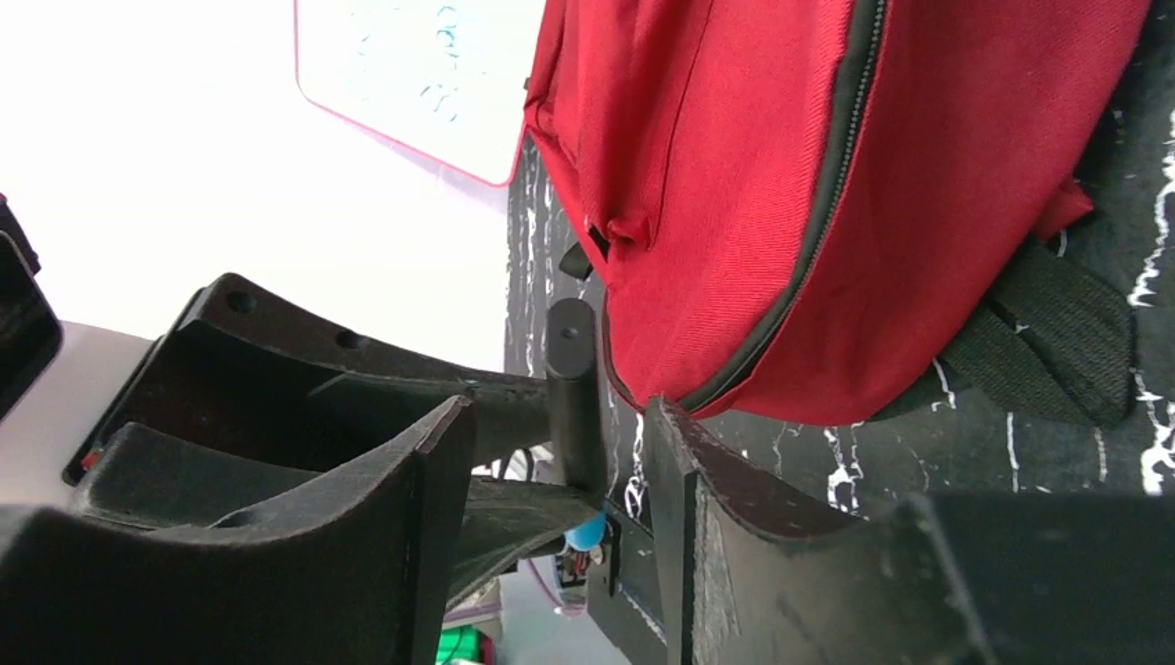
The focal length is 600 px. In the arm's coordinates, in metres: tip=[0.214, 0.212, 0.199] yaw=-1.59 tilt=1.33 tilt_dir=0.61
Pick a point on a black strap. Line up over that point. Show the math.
Black strap: pixel (1042, 347)
Where the gripper would land: (1010, 389)
Error right in the image: about 0.009 m
Error up in the image: about 0.015 m
Image right, in the arm's axes = (cos(yaw), sin(yaw)) = (cos(-1.59), sin(-1.59)) = (-0.019, -1.000)
Image up, in the arm's axes = (-sin(yaw), cos(yaw)) = (1.000, -0.019)
Move = error right * image right + error up * image up = 0.009 * (-0.019, -1.000) + 0.015 * (1.000, -0.019) = (0.015, -0.009) m
Goal = tip + move = (0.214, 0.212) + (0.015, -0.009) = (0.229, 0.203) m
Length of the move = sqrt(0.015^2 + (-0.009)^2) = 0.017 m
Lined up before the move (within 0.02 m)? 0.017 < 0.02, so yes
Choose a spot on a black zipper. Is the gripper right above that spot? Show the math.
Black zipper: pixel (858, 65)
Where the gripper would land: (1010, 389)
Error right in the image: about 0.028 m, ignoring height (the point only appears left of the landing spot because of the viewpoint)
Error up in the image: about 0.089 m
Image right, in the arm's axes = (cos(yaw), sin(yaw)) = (cos(-1.59), sin(-1.59)) = (-0.019, -1.000)
Image up, in the arm's axes = (-sin(yaw), cos(yaw)) = (1.000, -0.019)
Move = error right * image right + error up * image up = 0.028 * (-0.019, -1.000) + 0.089 * (1.000, -0.019) = (0.088, -0.030) m
Goal = tip + move = (0.214, 0.212) + (0.088, -0.030) = (0.302, 0.182) m
Length of the move = sqrt(0.088^2 + (-0.030)^2) = 0.093 m
Lined up (within 0.02 m)? 0.093 >= 0.02, so no
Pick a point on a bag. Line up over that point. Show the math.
Bag: pixel (809, 153)
Where the gripper would land: (1010, 389)
Error right in the image: about 0.011 m, ignoring height (the point only appears left of the landing spot because of the viewpoint)
Error up in the image: about 0.071 m
Image right, in the arm's axes = (cos(yaw), sin(yaw)) = (cos(-1.59), sin(-1.59)) = (-0.019, -1.000)
Image up, in the arm's axes = (-sin(yaw), cos(yaw)) = (1.000, -0.019)
Move = error right * image right + error up * image up = 0.011 * (-0.019, -1.000) + 0.071 * (1.000, -0.019) = (0.071, -0.012) m
Goal = tip + move = (0.214, 0.212) + (0.071, -0.012) = (0.285, 0.200) m
Length of the move = sqrt(0.071^2 + (-0.012)^2) = 0.072 m
Lined up before the move (within 0.02 m)? 0.072 >= 0.02, so no
